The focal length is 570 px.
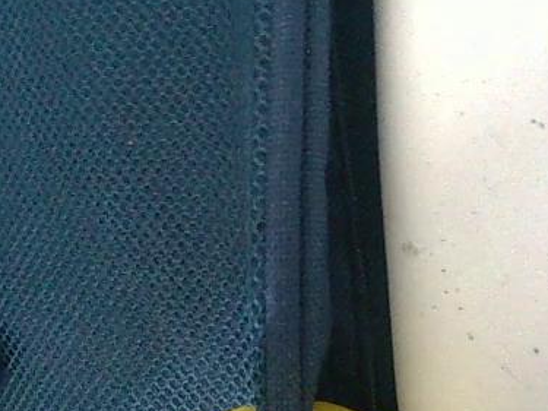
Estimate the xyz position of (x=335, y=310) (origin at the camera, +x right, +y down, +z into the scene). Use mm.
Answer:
(9, 15, 83)

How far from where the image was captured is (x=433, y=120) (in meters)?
0.066

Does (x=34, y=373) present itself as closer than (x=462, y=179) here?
No

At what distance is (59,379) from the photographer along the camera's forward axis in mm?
112

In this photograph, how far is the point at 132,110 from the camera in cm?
9.9

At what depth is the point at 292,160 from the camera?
0.230ft

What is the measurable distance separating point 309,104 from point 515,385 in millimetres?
42

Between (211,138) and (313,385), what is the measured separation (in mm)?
43

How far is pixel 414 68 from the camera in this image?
67 mm

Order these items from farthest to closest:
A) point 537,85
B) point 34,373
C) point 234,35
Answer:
point 34,373, point 234,35, point 537,85

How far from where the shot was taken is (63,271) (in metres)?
0.109

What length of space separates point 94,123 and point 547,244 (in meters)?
0.076

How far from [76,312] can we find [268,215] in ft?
0.184

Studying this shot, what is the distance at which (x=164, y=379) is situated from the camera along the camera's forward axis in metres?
0.102

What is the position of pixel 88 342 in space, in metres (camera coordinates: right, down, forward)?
(-0.035, 0.026, 0.109)

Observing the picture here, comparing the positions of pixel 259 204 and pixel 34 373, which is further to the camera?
pixel 34 373

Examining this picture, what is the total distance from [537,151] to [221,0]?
2.12 inches

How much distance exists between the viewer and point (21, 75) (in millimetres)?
108

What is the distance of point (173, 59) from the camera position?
9.6 cm

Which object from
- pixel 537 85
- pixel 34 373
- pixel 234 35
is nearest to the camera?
pixel 537 85

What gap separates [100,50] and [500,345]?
79 mm

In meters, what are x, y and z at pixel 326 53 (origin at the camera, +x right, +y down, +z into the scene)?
(0.007, -0.019, 0.072)
